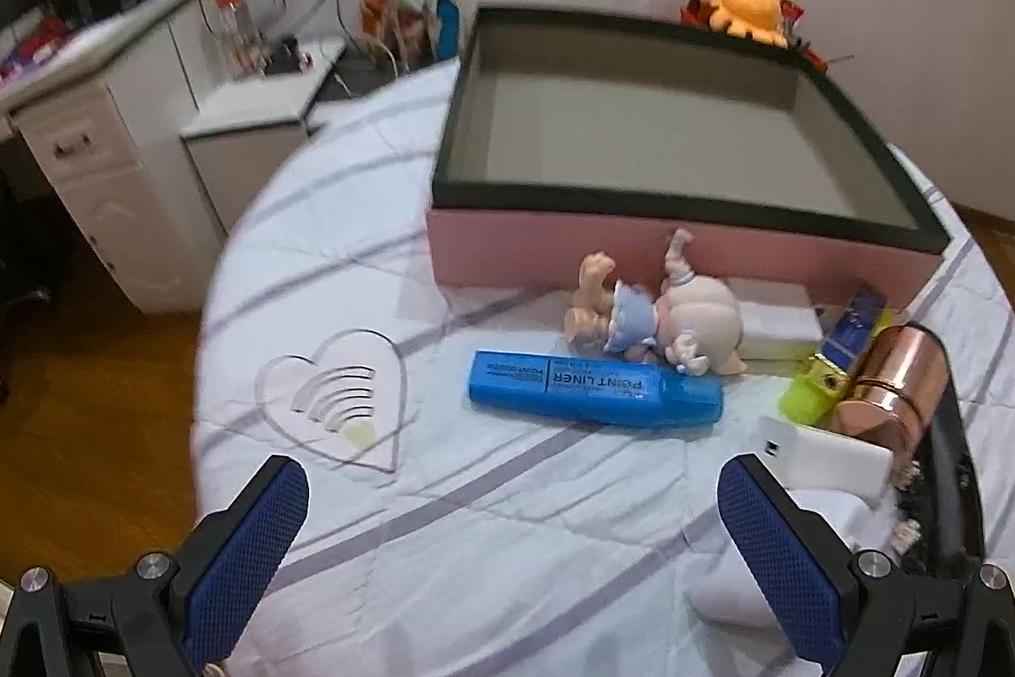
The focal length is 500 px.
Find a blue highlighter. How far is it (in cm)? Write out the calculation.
Location: (593, 389)
Edge pixels: (467, 380), (723, 402)
Size in the image = √((723 - 467)² + (402 - 380)²) = 257 px
True size ≈ 10.3 cm
Distance = focal length · true size / size in the image = 500 · 10.3 / 257 = 20.0 cm
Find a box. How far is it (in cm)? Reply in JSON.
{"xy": [548, 247], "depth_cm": 21.6}
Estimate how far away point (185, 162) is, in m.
0.887
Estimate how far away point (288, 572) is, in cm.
15.2
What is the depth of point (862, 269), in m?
0.215
